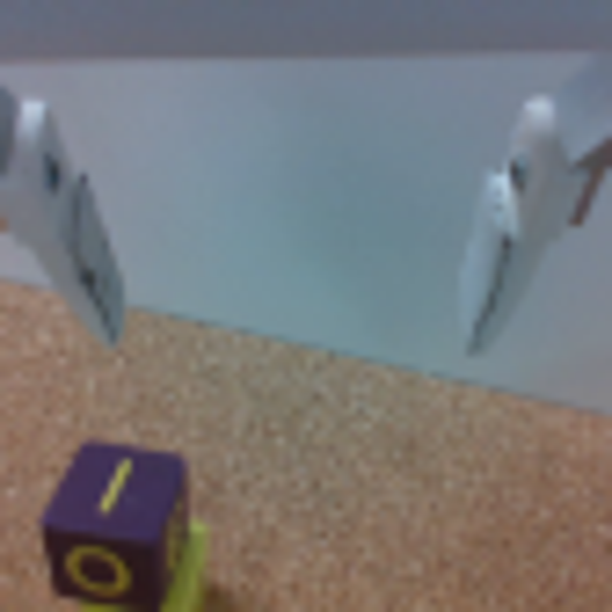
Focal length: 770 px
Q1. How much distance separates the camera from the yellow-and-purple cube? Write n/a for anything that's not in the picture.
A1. 225 millimetres.

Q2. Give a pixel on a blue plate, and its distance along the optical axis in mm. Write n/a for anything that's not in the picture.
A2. n/a

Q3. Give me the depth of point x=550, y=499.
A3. 334 millimetres.

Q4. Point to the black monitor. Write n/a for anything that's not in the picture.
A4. n/a

